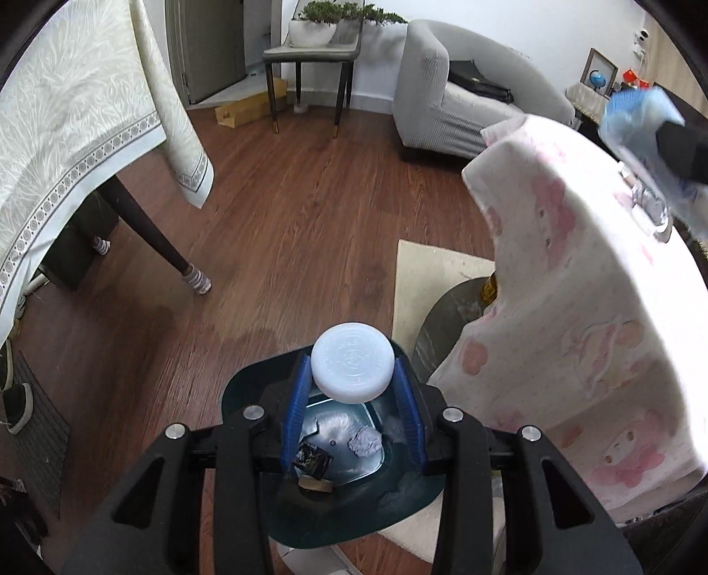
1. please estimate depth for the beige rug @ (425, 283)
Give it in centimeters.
It's 71.6 centimeters away.
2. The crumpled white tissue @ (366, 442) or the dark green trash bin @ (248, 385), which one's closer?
The dark green trash bin is closest.
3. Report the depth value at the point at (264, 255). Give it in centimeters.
Its depth is about 72.3 centimeters.
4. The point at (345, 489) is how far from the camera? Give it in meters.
It's roughly 0.425 meters from the lens.
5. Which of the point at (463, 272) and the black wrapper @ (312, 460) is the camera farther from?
It's the point at (463, 272).
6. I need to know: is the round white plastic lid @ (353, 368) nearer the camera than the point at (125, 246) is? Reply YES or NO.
YES
